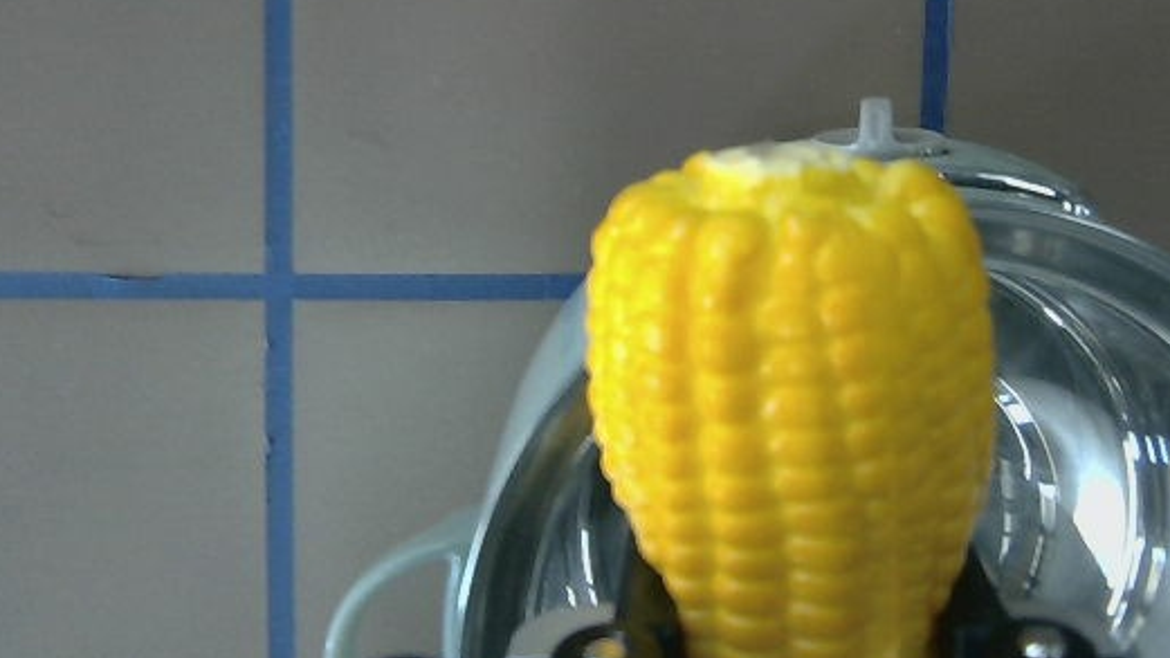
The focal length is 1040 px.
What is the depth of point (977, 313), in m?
0.13
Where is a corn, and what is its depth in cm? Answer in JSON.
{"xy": [789, 329], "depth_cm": 11.5}
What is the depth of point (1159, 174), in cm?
39.6
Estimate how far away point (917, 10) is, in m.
0.39
